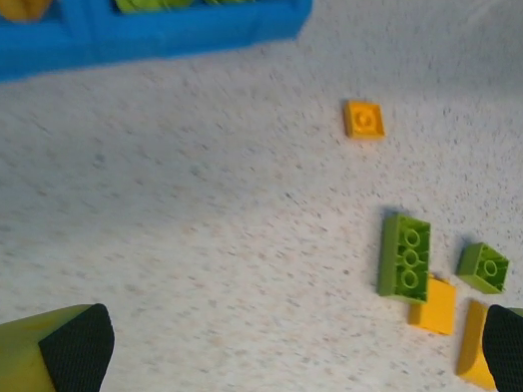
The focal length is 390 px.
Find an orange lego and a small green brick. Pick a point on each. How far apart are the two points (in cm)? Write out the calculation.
Orange lego: pixel (364, 120), depth ≈ 34.0 cm
Small green brick: pixel (482, 269), depth ≈ 32.3 cm
Offset in the image plane ≈ 15.9 cm
Depth offset = 34.0 − 32.3 = 1.7 cm
Distance = √(offset in the image plane² + depth offset²) = √(15.9² + 1.7²) = 16.0 cm
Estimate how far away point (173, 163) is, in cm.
27.9
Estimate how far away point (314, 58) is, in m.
0.352
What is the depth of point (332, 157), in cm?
32.8
